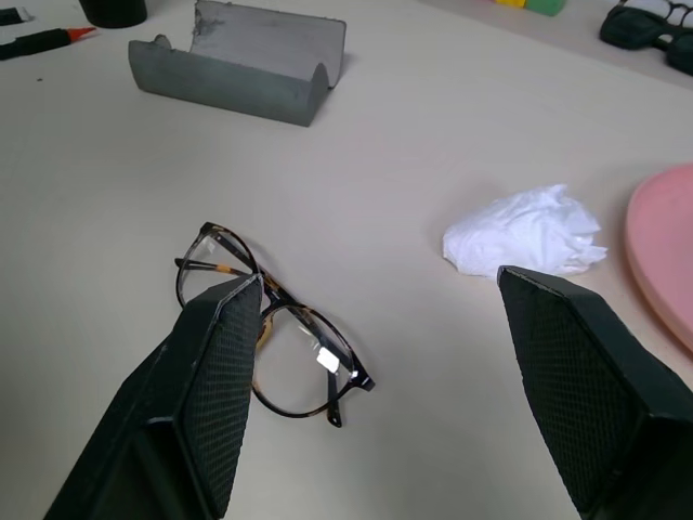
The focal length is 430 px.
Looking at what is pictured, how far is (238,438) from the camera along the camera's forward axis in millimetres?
81

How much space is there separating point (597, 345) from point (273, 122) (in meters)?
0.302

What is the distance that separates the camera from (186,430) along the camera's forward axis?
5.9 cm

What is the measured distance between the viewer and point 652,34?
0.481 meters

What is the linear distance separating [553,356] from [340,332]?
0.459 feet

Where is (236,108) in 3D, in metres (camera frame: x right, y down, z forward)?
(-0.083, -0.119, 0.334)

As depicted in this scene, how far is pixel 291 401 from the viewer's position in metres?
0.187

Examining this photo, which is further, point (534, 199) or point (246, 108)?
point (246, 108)

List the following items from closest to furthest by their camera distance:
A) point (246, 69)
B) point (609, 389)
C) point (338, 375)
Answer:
point (609, 389) → point (338, 375) → point (246, 69)

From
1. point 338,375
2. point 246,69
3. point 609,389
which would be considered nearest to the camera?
point 609,389

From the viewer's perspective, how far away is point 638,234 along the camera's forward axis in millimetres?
251

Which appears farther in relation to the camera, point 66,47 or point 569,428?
point 66,47

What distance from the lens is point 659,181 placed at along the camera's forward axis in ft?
0.906

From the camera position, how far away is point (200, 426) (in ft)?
0.207

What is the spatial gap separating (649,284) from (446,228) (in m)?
0.109

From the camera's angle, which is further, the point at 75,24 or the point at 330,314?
the point at 75,24

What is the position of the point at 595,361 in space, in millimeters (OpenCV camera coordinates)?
(39, 16, 66)

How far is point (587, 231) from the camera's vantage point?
22.6 cm

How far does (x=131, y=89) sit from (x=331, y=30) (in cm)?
18.5

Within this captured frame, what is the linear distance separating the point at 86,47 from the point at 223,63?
183 millimetres

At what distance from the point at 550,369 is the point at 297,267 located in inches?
6.74

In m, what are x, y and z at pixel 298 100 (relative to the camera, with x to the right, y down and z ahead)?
(-0.034, -0.122, 0.324)

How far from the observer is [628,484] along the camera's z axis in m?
0.060
